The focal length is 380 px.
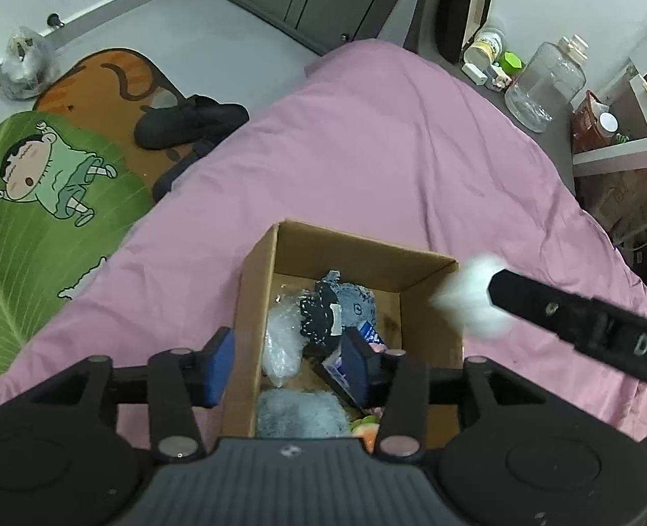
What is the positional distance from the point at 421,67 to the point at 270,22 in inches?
36.79

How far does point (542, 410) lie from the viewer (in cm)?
6.8

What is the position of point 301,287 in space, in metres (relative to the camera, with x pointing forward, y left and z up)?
(0.342, 0.019, -0.022)

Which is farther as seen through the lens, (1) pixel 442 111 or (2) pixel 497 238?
(1) pixel 442 111

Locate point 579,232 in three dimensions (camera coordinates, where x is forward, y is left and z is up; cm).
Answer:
(53.8, -43.8, 4.5)

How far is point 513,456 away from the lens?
0.183ft

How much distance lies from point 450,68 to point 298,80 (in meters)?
0.611

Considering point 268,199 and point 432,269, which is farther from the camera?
point 268,199

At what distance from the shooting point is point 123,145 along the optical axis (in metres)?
0.813

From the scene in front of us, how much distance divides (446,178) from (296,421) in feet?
1.175

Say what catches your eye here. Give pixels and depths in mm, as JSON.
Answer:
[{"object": "pink bed", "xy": [385, 171], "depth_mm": 429}, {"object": "dark plush", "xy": [325, 313], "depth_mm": 276}, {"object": "cardboard box", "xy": [344, 243], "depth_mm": 286}]

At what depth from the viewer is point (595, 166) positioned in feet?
2.158

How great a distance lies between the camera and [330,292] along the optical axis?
0.285m

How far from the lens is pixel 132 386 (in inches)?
3.40

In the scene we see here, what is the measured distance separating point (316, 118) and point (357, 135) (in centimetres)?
5.4

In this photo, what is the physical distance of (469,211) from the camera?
45.6 centimetres

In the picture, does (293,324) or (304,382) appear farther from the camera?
(304,382)

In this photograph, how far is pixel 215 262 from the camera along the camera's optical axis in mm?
320
